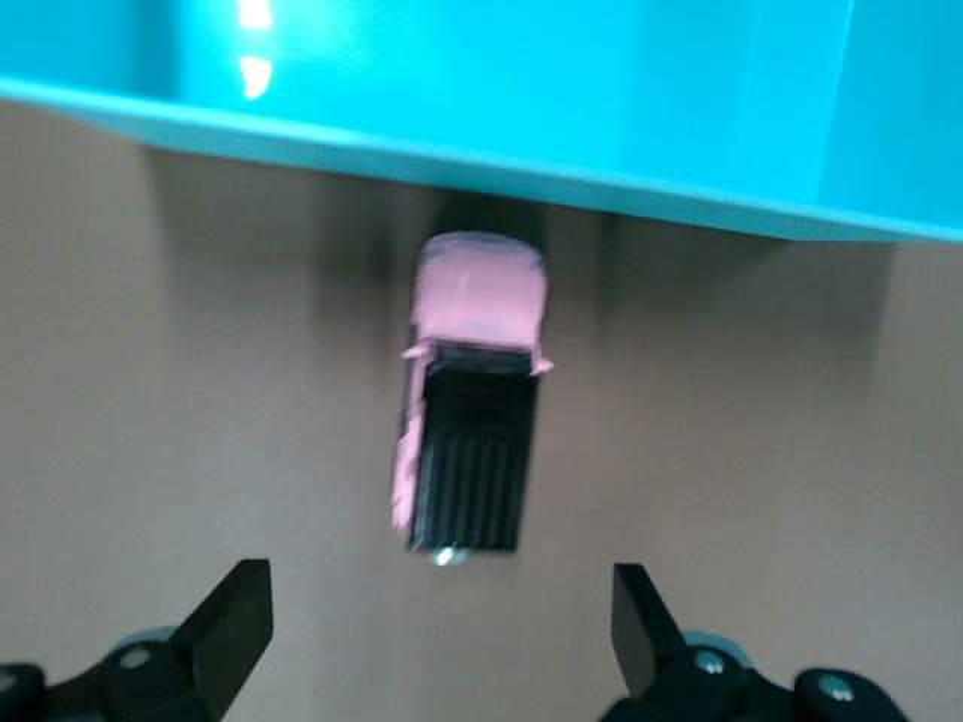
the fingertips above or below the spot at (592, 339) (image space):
below
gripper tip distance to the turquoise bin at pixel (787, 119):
27.1 centimeters
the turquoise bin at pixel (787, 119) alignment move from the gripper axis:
16.2 centimeters to the right, 16.5 centimeters up
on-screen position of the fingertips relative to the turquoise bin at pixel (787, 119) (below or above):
below
